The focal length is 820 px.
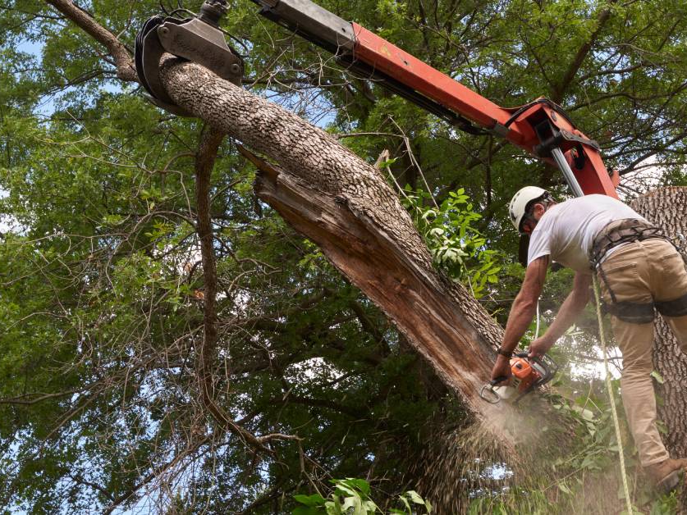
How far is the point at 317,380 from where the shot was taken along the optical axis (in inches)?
402

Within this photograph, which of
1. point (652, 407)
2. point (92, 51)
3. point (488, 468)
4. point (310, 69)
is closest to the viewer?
point (652, 407)

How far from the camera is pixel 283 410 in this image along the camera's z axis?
9.90 m

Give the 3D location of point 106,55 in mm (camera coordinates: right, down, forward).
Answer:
(-3296, -2813, 11548)

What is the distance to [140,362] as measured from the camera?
645 cm

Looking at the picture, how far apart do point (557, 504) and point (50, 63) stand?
34.6 feet

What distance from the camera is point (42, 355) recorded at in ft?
30.1

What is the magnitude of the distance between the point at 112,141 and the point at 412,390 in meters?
4.83

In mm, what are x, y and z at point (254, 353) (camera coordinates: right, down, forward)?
(-995, 1076, 9291)

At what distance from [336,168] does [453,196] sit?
889 millimetres

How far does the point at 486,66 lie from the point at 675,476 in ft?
22.5

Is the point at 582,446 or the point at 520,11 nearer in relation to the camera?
the point at 582,446

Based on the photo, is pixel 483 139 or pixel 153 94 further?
pixel 483 139

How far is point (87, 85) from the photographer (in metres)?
12.5

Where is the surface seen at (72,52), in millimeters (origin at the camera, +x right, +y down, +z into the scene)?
(-4020, -3042, 12351)

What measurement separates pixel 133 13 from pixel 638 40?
6.70 meters

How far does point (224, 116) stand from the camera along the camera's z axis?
17.9 feet

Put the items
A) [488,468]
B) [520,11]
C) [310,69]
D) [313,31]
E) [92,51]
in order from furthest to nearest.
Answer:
[92,51]
[520,11]
[310,69]
[313,31]
[488,468]

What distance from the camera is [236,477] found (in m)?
9.21

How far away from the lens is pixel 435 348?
4.83m

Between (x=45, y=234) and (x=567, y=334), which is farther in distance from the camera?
(x=45, y=234)

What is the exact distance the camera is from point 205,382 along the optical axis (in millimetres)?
6040

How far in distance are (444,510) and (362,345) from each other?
505 cm
